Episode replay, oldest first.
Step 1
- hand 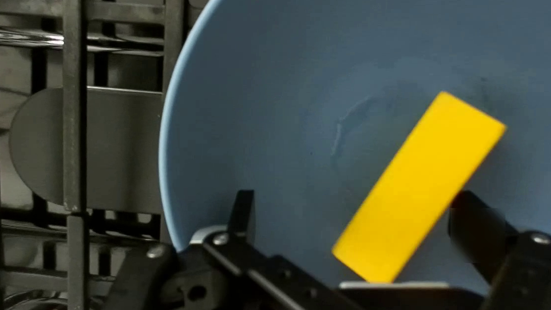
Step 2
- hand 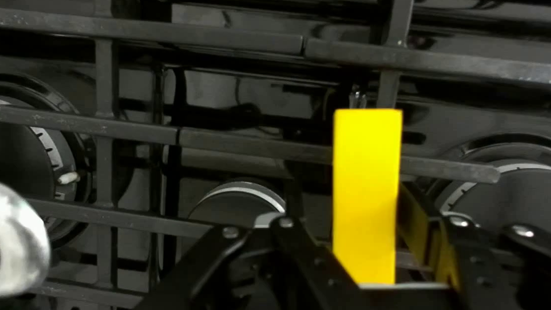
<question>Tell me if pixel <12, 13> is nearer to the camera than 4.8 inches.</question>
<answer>No</answer>
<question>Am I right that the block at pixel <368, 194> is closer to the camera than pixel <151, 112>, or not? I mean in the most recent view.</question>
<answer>Yes</answer>
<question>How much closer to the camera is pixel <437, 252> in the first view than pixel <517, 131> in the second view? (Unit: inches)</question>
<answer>1.7 inches</answer>
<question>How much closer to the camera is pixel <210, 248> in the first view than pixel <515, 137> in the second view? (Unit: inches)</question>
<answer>4.6 inches</answer>
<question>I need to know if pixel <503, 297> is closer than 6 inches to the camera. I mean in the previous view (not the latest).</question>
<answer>Yes</answer>
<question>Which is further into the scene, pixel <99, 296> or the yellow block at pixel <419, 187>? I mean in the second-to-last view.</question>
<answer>Pixel <99, 296></answer>
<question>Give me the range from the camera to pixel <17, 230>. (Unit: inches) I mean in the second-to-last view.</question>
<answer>10.0 inches</answer>
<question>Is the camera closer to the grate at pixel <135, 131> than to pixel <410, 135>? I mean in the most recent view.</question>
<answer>Yes</answer>
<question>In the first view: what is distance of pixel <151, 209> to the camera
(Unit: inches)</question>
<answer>9.2 inches</answer>
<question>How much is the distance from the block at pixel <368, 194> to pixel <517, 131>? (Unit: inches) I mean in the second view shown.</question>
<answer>5.2 inches</answer>
